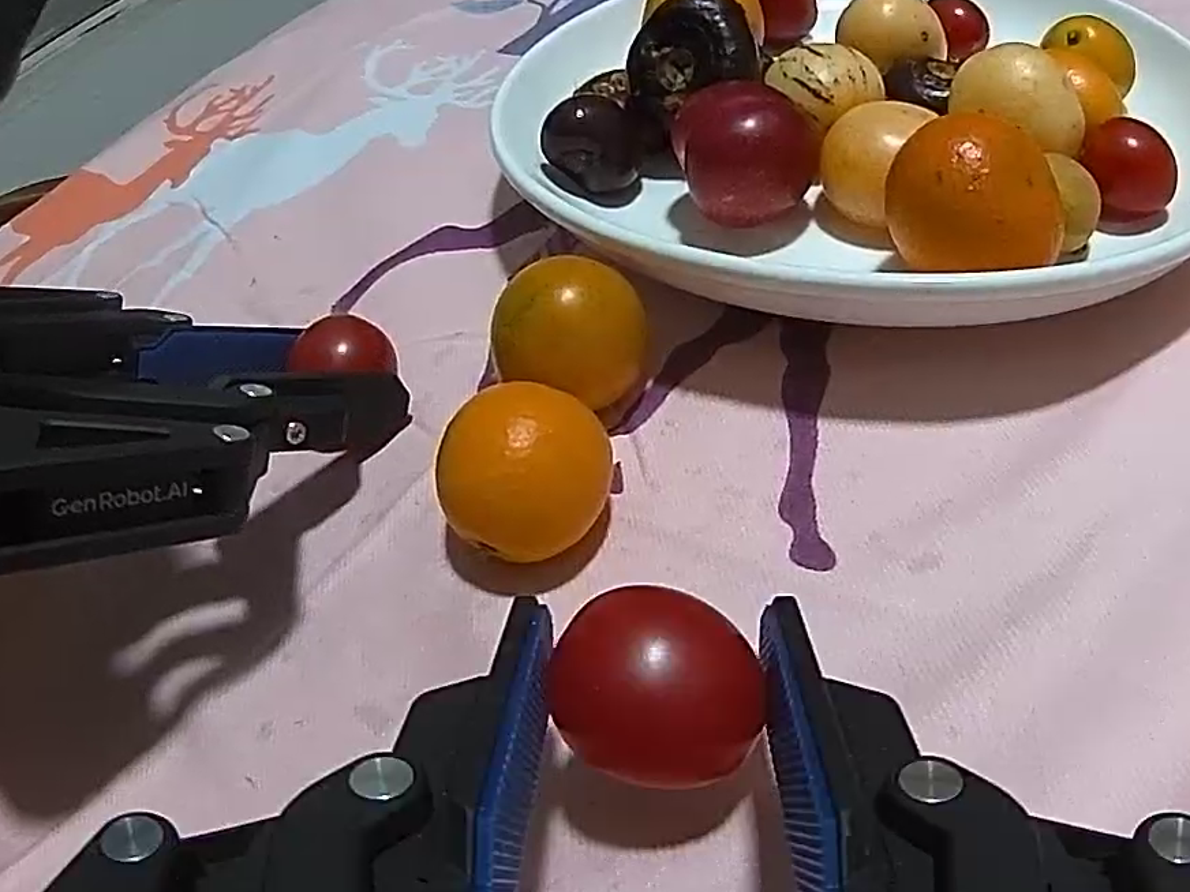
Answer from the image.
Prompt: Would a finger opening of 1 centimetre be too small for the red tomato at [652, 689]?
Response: yes

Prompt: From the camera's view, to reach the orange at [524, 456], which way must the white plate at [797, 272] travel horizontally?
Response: left

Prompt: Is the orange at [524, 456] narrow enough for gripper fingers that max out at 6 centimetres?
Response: yes

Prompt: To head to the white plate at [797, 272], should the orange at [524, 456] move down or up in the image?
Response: up

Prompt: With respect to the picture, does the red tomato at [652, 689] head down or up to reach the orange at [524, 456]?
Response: up

